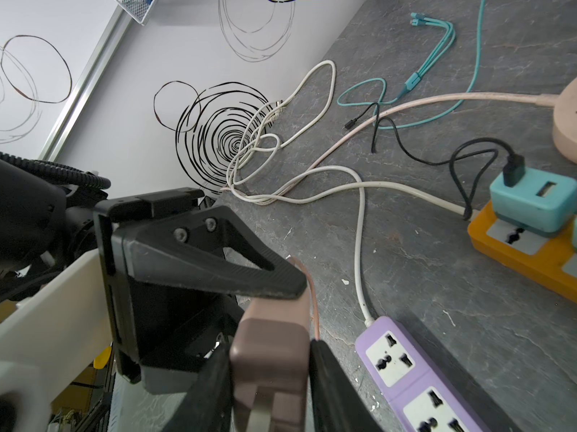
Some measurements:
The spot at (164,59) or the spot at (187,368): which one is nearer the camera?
the spot at (187,368)
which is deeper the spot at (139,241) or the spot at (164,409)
the spot at (164,409)
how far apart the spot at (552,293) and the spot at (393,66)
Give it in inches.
about 15.3 inches
